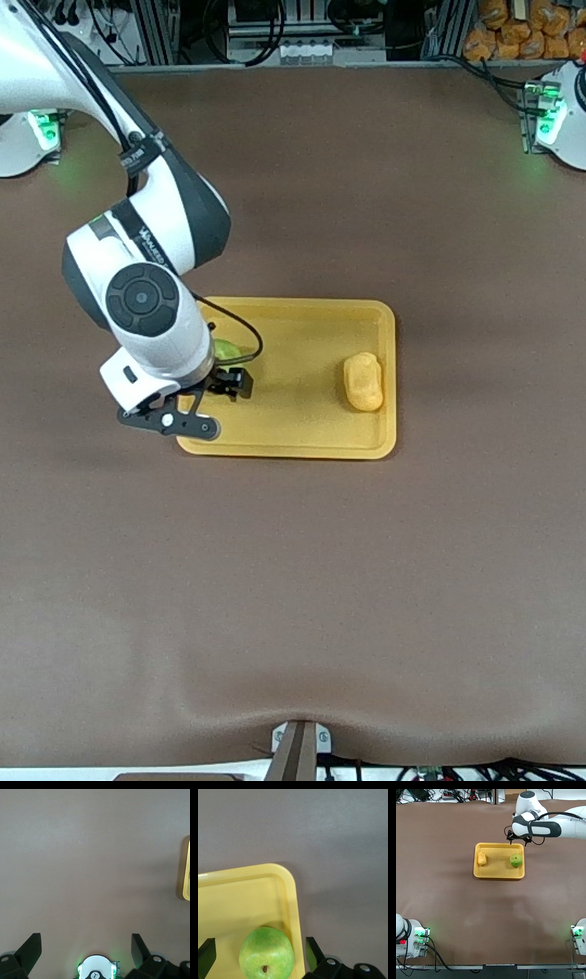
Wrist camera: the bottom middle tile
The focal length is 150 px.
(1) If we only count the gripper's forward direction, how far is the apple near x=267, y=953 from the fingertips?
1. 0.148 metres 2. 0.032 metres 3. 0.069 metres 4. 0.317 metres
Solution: 2.
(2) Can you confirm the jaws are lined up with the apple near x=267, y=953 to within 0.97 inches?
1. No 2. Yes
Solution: 1.
